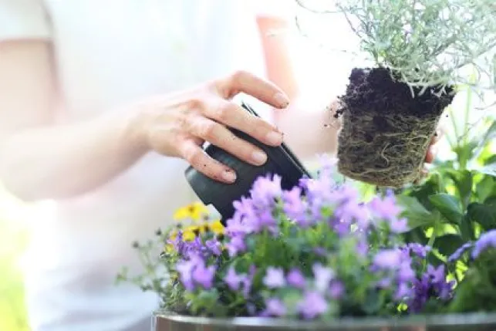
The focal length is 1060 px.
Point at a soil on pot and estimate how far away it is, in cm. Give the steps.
Pixel: (386, 128)
Endpoints: (369, 182), (401, 82)
Span in pixels = √((401 - 369)² + (182 - 82)²) = 105 px
True span ≈ 10.0 cm
Distance = focal length · true span / span in pixels = 1060 · 10.0 / 105 = 101.0 cm
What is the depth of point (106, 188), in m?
1.439
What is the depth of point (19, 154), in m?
1.361
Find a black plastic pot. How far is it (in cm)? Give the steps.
Pixel: (244, 174)
Endpoints: (194, 190), (296, 157)
Span in pixels = √((296 - 194)² + (190 - 157)²) = 107 px
True span ≈ 9.5 cm
Distance = focal length · true span / span in pixels = 1060 · 9.5 / 107 = 94.1 cm
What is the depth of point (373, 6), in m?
0.967
